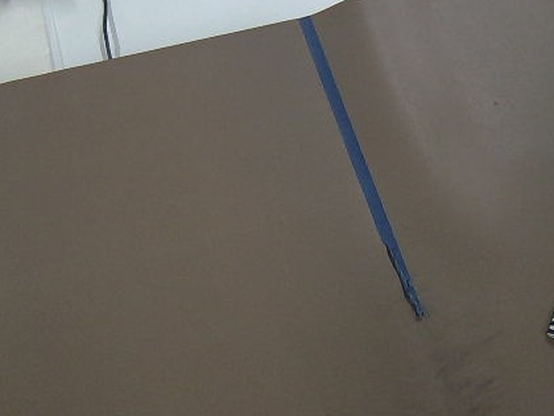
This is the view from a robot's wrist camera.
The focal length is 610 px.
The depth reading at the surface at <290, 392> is 40 cm.
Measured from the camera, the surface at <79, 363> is 40 cm away.
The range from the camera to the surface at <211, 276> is 42 cm.
